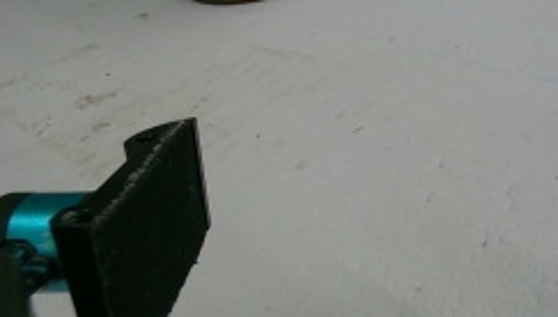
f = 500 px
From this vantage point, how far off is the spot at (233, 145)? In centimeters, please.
22 cm.
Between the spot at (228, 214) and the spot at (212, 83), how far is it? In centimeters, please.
10 cm.
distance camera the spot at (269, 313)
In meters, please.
0.15 m.
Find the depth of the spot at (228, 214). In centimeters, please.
19 cm.
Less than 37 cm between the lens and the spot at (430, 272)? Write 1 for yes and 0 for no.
1
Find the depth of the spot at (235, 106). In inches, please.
10 in.
